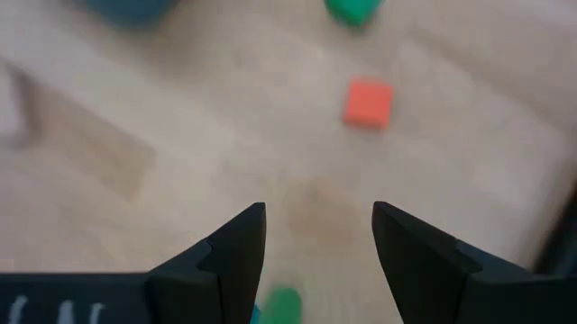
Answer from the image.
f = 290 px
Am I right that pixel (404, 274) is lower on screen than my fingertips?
yes
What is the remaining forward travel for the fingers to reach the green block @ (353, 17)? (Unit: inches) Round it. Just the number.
6
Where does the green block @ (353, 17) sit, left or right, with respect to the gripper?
right
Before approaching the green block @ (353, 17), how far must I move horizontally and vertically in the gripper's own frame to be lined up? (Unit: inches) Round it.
1 right, 3 up
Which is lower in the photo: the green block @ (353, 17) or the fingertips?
the fingertips
